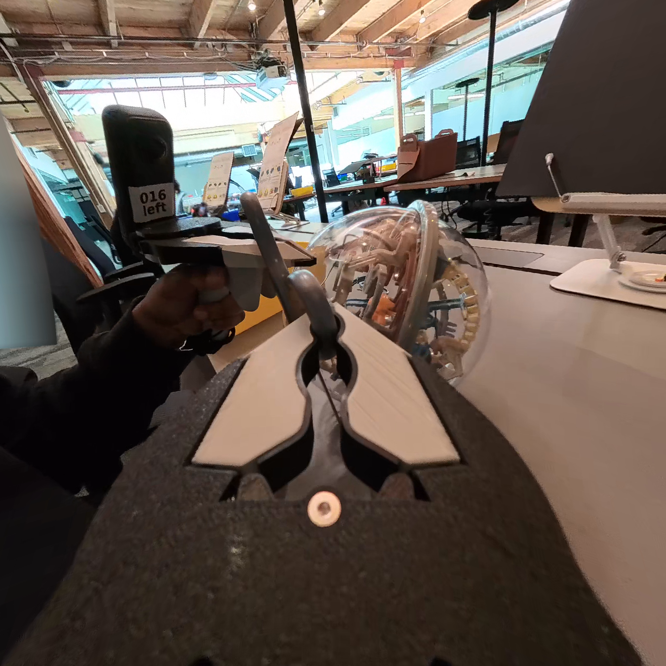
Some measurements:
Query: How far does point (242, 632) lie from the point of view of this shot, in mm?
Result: Around 39 millimeters.
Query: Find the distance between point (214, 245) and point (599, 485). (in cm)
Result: Around 33.5 centimeters.
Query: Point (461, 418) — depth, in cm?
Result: Around 7.5 centimeters.
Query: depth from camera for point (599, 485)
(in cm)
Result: Around 20.8 centimeters.
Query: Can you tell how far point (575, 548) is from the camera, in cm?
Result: Around 18.0 centimeters.
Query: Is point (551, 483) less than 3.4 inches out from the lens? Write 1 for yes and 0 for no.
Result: 0
